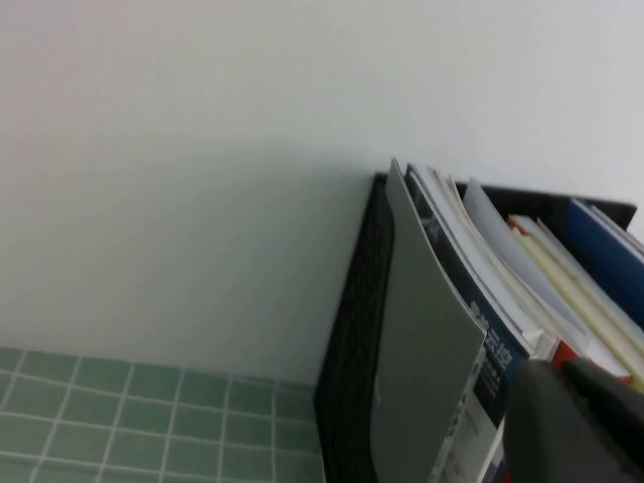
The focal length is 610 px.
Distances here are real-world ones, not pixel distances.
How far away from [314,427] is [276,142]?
29.3 centimetres

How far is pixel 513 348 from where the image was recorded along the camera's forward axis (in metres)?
0.309

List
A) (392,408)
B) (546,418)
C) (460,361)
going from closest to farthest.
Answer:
1. (546,418)
2. (460,361)
3. (392,408)

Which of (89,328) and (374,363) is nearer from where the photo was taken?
(374,363)

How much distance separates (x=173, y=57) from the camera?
0.478 metres

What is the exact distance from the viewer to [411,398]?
400 millimetres

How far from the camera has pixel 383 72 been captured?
49.6 cm

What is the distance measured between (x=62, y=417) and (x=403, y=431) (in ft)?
1.043

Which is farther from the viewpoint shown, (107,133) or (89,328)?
(89,328)

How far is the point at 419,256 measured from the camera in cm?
40.5

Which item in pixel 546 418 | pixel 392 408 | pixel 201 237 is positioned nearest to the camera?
pixel 546 418

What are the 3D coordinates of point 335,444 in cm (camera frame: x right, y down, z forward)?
(1.1, 18.0, 55.9)

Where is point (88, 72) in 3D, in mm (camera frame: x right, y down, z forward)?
(-183, -135, 480)

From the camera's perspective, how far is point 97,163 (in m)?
0.517

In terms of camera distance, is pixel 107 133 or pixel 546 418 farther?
pixel 107 133

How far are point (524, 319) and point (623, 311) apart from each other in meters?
0.167

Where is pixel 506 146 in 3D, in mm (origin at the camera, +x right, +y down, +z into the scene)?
(160, -88, 537)

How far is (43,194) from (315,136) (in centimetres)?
23.7

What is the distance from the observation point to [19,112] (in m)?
0.491

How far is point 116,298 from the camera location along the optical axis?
1.928 ft

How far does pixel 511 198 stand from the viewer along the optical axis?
0.547 metres

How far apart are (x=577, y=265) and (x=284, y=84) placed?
26.7 centimetres

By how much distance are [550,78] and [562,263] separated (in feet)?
0.523
